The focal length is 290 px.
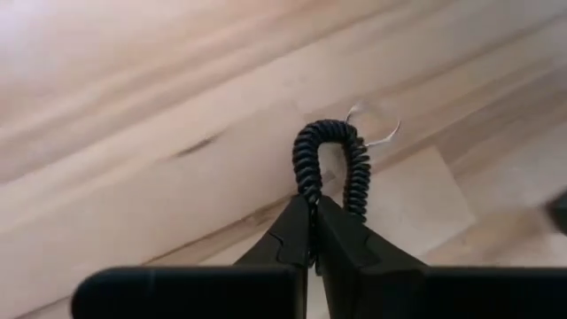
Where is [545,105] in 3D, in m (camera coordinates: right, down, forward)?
(0.133, -0.029, 0.146)

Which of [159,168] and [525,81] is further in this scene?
[525,81]

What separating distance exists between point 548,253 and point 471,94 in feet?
0.275

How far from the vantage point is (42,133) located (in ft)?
0.407

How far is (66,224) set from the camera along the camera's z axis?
120mm

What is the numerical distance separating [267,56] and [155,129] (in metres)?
0.062

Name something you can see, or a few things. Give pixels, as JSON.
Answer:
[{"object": "black coiled ring", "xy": [332, 159]}]

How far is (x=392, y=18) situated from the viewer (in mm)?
146

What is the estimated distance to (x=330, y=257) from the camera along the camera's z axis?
77 millimetres

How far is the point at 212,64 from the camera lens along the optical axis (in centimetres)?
13.5

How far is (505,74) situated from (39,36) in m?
0.227

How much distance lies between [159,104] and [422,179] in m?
0.127

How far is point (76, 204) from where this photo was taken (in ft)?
0.398

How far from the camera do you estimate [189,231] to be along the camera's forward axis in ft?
0.405

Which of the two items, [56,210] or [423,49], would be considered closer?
[56,210]

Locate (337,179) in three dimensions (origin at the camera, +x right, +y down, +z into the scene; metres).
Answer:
(0.024, 0.008, 0.131)

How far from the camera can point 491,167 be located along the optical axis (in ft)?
0.454
